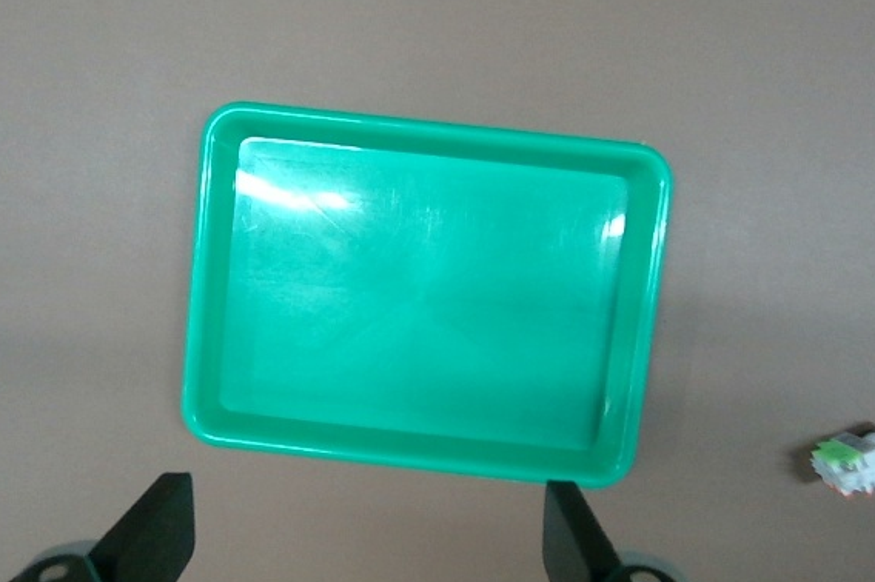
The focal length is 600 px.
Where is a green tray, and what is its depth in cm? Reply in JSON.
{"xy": [424, 296], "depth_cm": 45.7}
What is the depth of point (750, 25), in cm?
43.6
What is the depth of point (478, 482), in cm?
46.8
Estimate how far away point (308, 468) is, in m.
0.47
